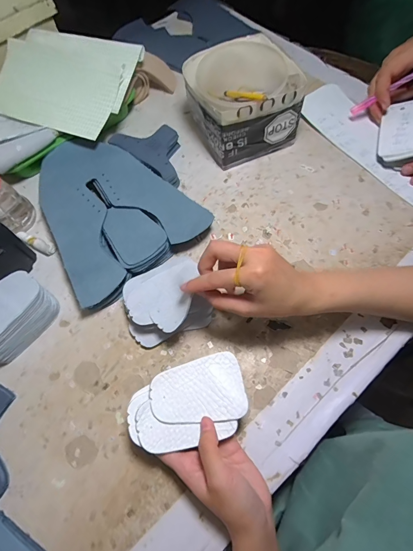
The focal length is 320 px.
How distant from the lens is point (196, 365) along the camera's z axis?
0.326m

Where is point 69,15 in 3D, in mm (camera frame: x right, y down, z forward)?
(-498, -940, 1159)

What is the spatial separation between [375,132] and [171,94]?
34.8cm

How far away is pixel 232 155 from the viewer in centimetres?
46.8

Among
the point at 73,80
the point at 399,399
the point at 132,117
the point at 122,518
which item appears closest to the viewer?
the point at 122,518

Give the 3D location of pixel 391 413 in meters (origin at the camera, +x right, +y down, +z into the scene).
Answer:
(0.642, 0.481, 1.113)

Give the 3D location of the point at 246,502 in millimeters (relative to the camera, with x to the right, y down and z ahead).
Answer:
(34, 193, 272)

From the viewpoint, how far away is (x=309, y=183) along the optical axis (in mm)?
473

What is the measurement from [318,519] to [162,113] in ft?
1.971

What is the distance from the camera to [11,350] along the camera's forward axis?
0.373 meters

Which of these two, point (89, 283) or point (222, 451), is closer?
point (222, 451)

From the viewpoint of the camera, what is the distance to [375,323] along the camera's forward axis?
1.272 feet

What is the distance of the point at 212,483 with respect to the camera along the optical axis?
0.273m

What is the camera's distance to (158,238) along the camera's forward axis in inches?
16.33

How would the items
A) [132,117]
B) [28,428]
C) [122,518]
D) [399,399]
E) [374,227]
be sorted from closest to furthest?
[122,518]
[28,428]
[374,227]
[132,117]
[399,399]

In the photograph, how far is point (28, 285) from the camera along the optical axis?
371 mm

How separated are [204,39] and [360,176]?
40.1 centimetres

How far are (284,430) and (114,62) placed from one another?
21.29 inches

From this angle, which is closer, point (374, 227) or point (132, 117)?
point (374, 227)

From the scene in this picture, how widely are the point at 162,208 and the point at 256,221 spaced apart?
0.133 m

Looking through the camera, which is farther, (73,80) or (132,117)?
(132,117)

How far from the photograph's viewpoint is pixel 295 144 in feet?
1.667

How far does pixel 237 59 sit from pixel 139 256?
1.115ft
